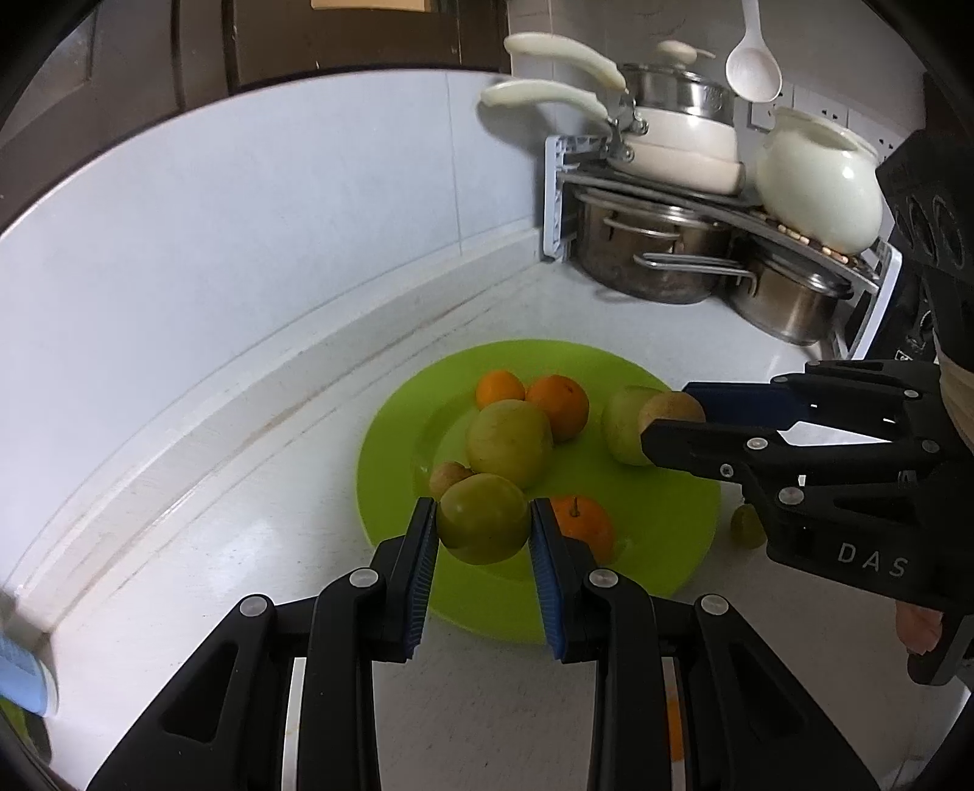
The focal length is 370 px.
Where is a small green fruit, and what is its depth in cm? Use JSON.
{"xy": [483, 518], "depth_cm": 10.3}
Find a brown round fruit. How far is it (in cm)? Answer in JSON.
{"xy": [671, 409], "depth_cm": 14.1}
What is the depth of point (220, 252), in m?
0.189
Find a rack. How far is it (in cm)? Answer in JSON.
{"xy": [556, 196], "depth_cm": 38.0}
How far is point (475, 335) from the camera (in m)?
0.342
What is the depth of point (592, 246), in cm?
38.4
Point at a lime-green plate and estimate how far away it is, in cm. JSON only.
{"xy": [663, 522], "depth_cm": 18.5}
